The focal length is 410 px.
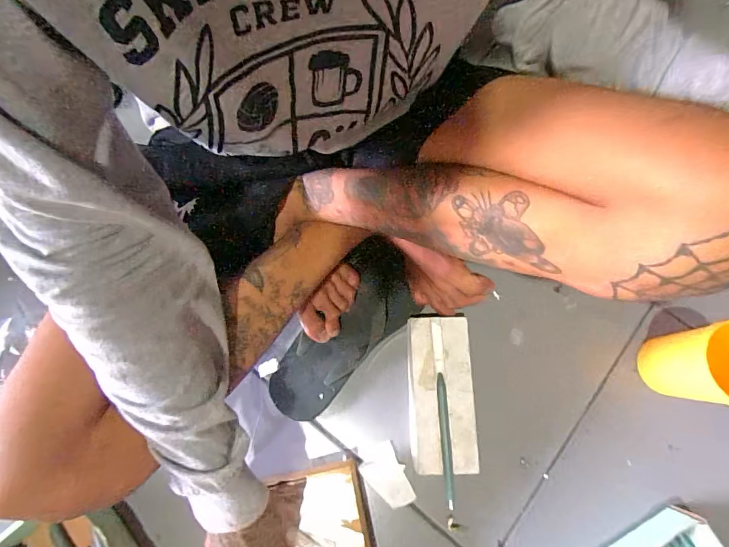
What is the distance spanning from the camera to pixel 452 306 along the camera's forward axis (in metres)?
0.509

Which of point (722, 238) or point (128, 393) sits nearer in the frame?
point (722, 238)

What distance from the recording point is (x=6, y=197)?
0.226 meters

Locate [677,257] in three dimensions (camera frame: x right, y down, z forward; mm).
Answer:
(185, -9, 242)

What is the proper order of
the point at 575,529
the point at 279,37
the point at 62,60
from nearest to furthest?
the point at 62,60 → the point at 279,37 → the point at 575,529

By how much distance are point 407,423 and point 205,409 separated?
10.71 inches

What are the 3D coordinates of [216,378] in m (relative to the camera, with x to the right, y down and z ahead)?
(-0.127, 0.090, 0.352)

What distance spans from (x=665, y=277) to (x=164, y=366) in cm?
35.0

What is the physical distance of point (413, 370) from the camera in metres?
0.496

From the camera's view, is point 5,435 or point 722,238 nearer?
point 722,238

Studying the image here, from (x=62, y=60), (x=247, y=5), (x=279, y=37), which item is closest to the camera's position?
(x=62, y=60)

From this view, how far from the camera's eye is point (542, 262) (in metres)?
0.316

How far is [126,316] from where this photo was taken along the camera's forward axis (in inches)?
11.60

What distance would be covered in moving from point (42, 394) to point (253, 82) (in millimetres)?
318

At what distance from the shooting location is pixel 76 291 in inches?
10.66

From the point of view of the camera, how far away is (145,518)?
19.16 inches

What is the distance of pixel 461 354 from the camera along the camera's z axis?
0.500 metres

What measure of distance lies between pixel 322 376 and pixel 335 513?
0.531 ft

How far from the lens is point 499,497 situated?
500 millimetres

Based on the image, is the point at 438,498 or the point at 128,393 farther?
the point at 438,498

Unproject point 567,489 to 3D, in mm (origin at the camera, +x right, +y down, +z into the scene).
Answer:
(244, 260, 493)

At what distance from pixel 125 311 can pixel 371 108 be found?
0.260 metres

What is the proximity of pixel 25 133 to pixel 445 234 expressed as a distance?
0.936 ft
